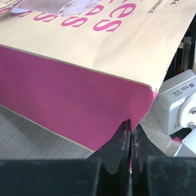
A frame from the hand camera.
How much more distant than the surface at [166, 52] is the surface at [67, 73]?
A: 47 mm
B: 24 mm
B
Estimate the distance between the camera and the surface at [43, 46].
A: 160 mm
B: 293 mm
A
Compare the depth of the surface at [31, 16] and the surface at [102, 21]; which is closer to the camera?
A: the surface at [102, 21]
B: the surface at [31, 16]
A
